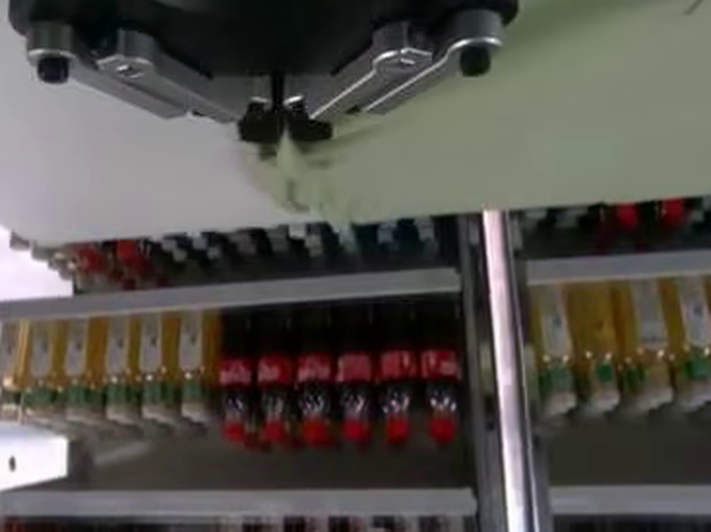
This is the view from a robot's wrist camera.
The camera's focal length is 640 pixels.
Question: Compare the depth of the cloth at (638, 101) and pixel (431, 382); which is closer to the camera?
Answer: The cloth at (638, 101).

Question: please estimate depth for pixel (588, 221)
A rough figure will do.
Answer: 121 cm.

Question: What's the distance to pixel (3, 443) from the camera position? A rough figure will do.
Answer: The camera is 166 cm from pixel (3, 443).

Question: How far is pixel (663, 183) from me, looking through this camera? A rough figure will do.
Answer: It's roughly 53 cm from the lens.

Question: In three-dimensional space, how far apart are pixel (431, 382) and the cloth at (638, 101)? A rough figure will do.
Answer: I'd say 72 cm.

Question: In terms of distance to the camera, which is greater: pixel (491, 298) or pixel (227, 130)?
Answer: Looks like pixel (491, 298).

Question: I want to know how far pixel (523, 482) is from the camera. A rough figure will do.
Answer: Maybe 89 cm.

